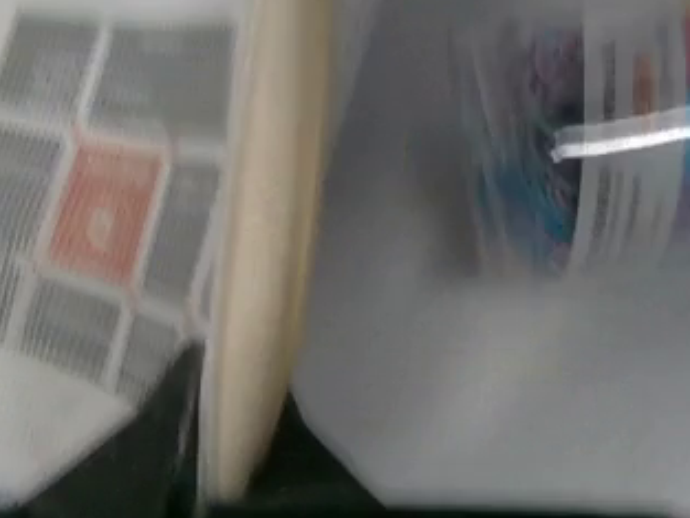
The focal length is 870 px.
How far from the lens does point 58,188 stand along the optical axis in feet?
0.780

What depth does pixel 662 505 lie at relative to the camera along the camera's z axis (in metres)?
0.203

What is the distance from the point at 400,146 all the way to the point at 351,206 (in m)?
0.020

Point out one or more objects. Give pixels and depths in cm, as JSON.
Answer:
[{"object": "paper-clip tub", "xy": [611, 155], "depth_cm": 15.8}, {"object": "thin booklet", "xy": [104, 155], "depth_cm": 23.6}]

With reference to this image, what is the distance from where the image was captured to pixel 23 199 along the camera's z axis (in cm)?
23.9

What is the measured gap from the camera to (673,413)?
0.674 feet

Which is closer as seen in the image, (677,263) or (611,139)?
(611,139)

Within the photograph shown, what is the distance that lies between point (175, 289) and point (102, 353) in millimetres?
27

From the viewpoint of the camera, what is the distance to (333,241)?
22.3 centimetres

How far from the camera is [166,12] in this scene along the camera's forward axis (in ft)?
0.784

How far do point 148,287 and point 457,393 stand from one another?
0.085m

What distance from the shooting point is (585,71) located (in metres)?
0.166

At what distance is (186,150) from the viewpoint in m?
0.232

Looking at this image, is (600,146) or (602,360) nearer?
(600,146)

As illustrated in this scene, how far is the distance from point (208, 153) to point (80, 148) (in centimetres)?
3.9

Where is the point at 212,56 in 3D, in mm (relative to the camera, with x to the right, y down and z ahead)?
(-36, -56, 234)

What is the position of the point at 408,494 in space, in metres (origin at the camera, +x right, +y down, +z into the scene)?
(0.015, 0.057, 0.212)

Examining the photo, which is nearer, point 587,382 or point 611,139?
point 611,139
